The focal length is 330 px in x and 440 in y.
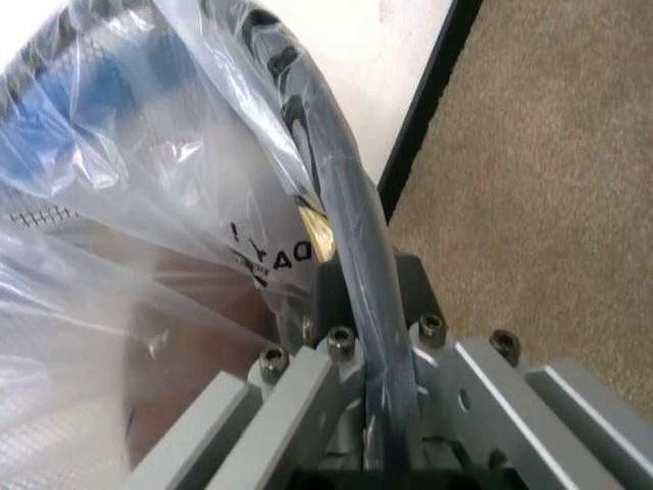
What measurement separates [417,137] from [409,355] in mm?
482

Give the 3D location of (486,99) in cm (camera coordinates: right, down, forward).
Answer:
(23.1, -15.9, 46.7)

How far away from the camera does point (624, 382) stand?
31.0 centimetres

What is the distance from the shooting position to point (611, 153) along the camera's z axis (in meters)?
0.349

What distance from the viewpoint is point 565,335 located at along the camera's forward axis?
1.153ft

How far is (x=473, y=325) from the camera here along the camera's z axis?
42.8 cm

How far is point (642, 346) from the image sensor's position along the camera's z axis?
306 mm

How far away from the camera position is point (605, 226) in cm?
34.2

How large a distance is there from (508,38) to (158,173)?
48.8 centimetres

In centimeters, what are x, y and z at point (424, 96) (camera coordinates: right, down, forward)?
(15.6, -17.5, 50.8)

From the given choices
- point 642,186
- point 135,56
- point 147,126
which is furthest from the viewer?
point 642,186

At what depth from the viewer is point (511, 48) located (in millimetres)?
450

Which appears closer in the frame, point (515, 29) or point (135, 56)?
point (135, 56)

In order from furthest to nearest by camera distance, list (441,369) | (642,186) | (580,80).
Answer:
(580,80)
(642,186)
(441,369)

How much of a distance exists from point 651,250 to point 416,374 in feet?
1.193

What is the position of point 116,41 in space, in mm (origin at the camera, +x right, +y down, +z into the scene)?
(-80, -60, 126)

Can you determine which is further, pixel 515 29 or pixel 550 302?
pixel 515 29

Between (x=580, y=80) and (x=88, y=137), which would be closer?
(x=88, y=137)

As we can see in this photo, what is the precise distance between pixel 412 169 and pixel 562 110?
0.682ft

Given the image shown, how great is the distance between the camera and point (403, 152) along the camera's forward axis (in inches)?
20.73

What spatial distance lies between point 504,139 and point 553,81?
7.1 cm

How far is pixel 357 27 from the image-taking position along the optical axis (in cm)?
42.5

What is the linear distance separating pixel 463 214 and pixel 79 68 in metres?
0.448
